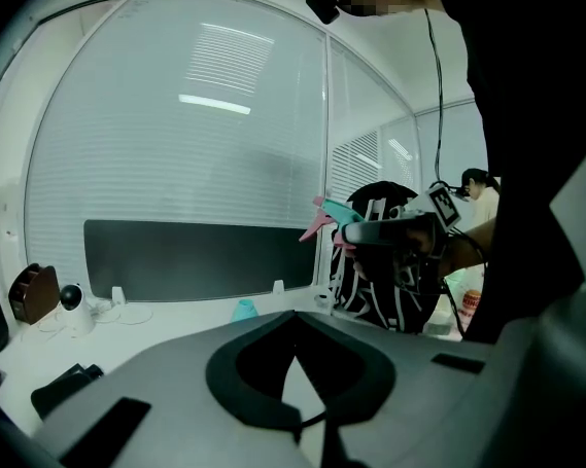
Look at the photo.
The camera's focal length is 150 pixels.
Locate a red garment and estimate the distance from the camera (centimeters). I don't see a red garment.
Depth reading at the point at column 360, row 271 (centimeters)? Roughly 22.1 cm.
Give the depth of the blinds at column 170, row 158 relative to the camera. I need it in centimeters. Roughly 39.2 cm.
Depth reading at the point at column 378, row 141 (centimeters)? Roughly 87.7 cm.
